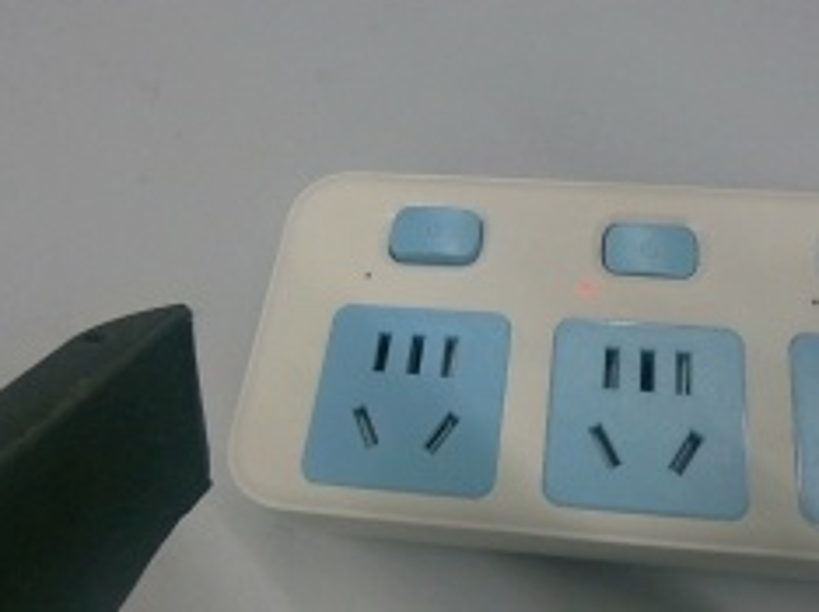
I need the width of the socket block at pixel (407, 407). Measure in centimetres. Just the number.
3.3
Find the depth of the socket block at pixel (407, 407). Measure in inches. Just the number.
5.3
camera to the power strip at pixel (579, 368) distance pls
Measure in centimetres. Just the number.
13.6
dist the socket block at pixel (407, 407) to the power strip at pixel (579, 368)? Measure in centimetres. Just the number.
3.1
